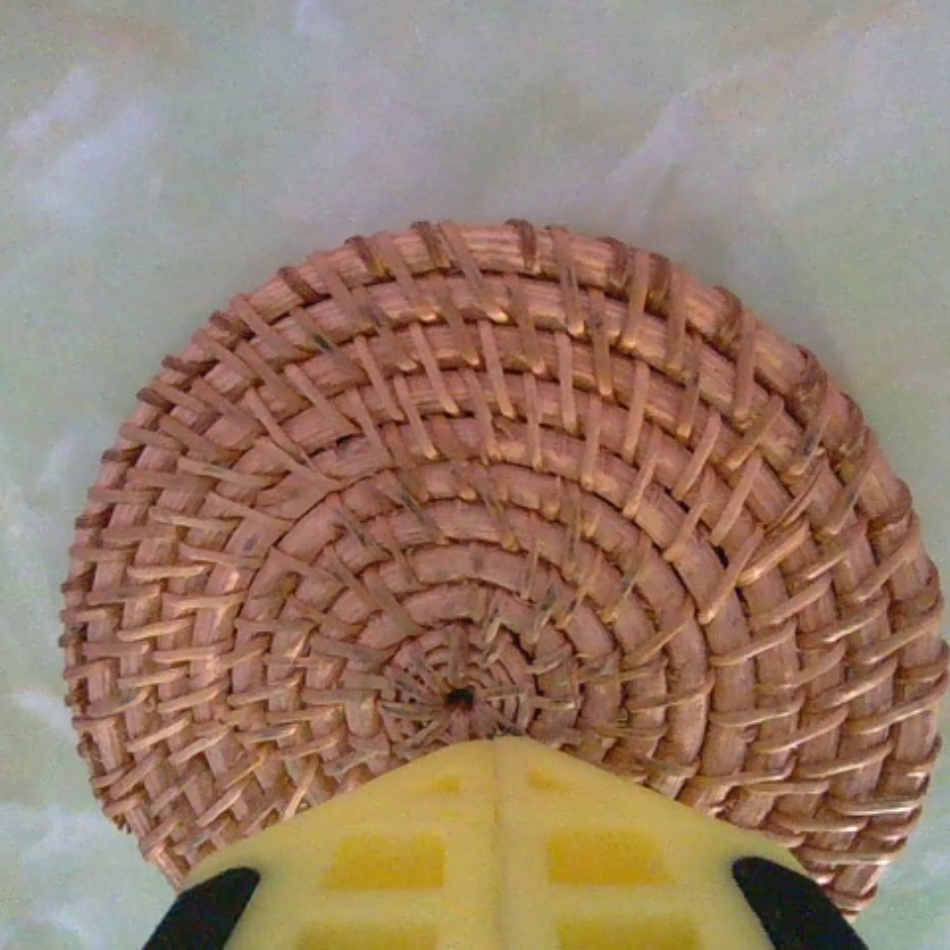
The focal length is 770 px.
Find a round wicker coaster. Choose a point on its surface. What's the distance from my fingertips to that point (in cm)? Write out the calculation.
Where the fingertips would meet: pixel (494, 778), depth ~ 9.3 cm
Round wicker coaster: pixel (495, 515), depth ~ 8.4 cm
Ahead = object depth - fingertip depth = 8.4 - 9.3 = -0.9 cm
Right of the fingertips ~ 0.0 cm
Down from the fingertips ~ -3.2 cm
Distance = sqrt(ahead**2 + right**2 + down**2) = sqrt((-0.9)**2 + 0.0**2 + (-3.2)**2) = 3.3 cm
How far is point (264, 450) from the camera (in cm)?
8.8
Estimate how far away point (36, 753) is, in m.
0.109
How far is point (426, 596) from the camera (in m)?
0.089
